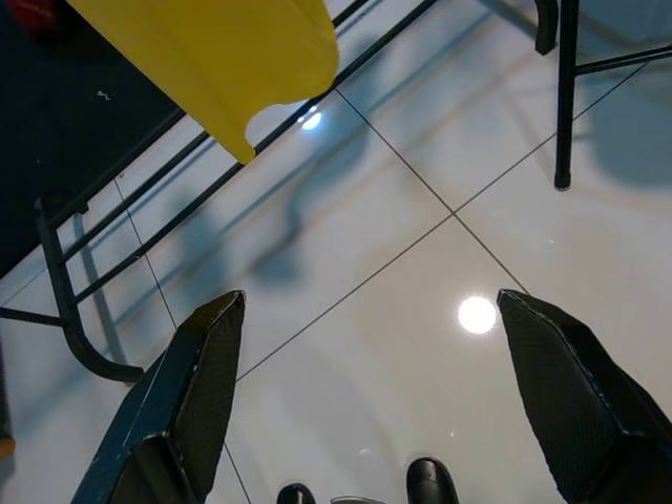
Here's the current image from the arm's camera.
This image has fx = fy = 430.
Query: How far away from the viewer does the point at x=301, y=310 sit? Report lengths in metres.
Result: 0.813 m or so.
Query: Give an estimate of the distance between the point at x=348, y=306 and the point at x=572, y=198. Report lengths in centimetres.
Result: Close to 42.4 cm.
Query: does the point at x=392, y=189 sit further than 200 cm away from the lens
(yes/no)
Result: no
